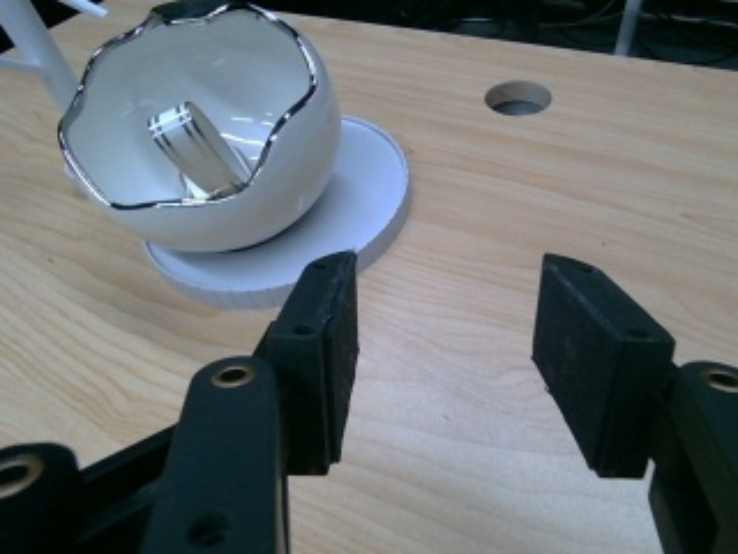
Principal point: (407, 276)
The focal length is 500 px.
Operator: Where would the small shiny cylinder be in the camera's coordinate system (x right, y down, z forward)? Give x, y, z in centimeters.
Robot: [-8.3, -5.1, 19.8]
